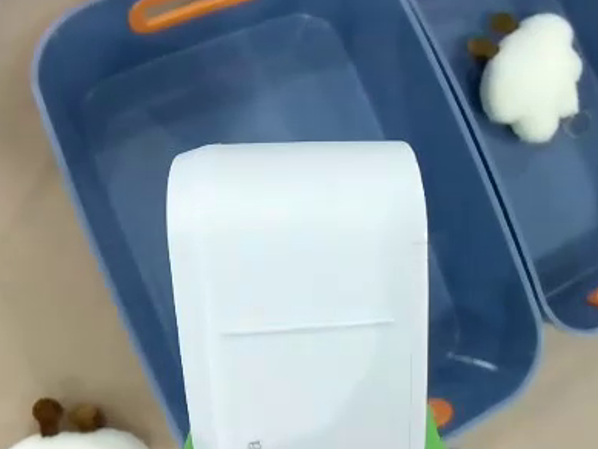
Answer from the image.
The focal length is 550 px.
Operator: Which of the point at (43, 66) and the point at (171, 225) is the camera farther from? Reply in plain English.
Robot: Given the point at (43, 66) and the point at (171, 225), the farther one from the lens is the point at (43, 66).
Operator: Please report the distance between the lens and the point at (397, 220). Reply in plain English.
Robot: The estimated depth of the point at (397, 220) from the camera is 4.0 inches.
Operator: How much farther from the viewer is the point at (268, 113) than the point at (266, 189)? Reply in plain English.
Robot: The front-to-back separation from the point at (266, 189) back to the point at (268, 113) is 10.9 inches.
Operator: So is the point at (400, 362) further from the camera than 2 inches, would you say? Reply YES or NO.
Robot: YES
Operator: The point at (537, 154) is less than 9.9 inches from camera, true? Reply YES or NO.
Robot: NO
Operator: Kindly provide the distance between the point at (400, 362) and the point at (171, 225). Reply in plain English.
Robot: The actual distance between the point at (400, 362) and the point at (171, 225) is close to 2.0 inches.
